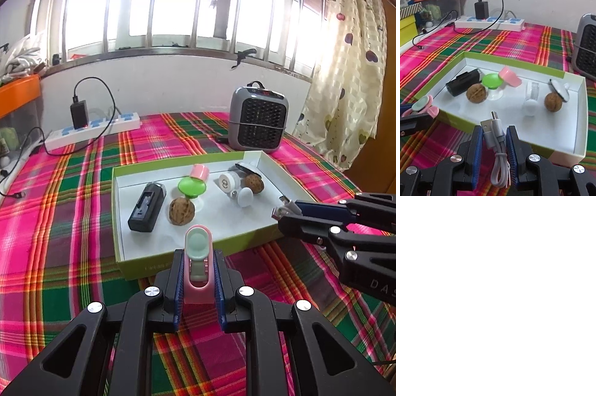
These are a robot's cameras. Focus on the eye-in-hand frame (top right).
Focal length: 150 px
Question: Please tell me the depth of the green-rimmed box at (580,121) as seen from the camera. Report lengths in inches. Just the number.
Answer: 7.2

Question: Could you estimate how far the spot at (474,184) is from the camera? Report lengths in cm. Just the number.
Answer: 6.7

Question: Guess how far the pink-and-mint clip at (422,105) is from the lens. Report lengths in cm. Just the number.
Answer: 13.9

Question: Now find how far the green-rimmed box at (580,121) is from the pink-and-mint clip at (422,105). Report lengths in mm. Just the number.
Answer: 202

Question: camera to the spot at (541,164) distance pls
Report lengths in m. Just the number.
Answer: 0.073

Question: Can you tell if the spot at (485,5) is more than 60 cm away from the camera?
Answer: Nope

